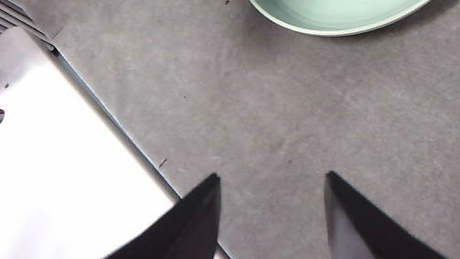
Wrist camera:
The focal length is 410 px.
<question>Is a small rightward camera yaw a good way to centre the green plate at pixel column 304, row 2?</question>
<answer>yes</answer>
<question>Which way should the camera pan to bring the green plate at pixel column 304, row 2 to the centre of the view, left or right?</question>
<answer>right</answer>
